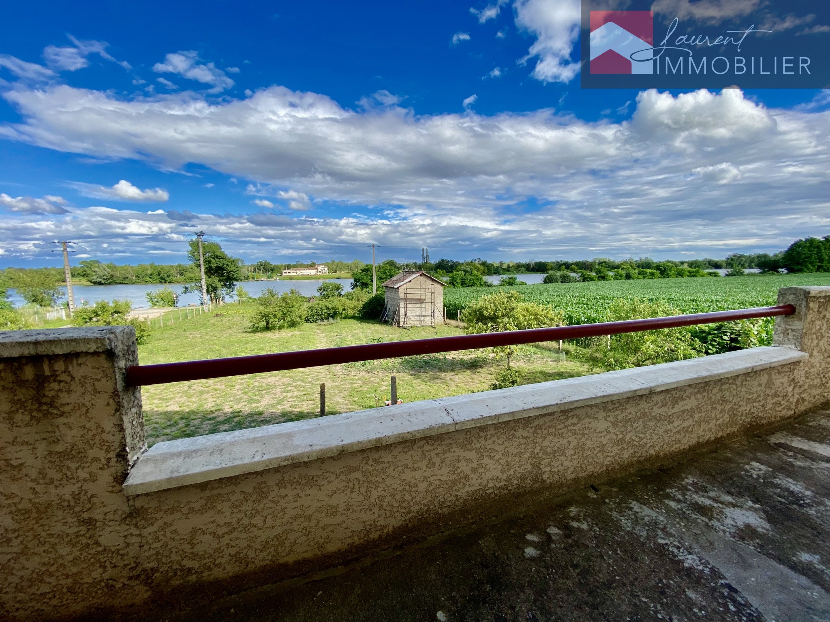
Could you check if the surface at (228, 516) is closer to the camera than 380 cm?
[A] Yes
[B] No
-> A
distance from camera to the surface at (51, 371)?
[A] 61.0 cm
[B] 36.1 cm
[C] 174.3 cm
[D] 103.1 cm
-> C
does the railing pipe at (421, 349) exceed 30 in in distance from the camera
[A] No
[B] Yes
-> B
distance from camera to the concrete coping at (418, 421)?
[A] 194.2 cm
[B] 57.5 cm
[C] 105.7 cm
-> A
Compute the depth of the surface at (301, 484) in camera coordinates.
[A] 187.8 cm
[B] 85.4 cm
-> A
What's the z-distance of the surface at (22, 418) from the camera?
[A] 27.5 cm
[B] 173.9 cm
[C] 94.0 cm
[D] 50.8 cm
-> B
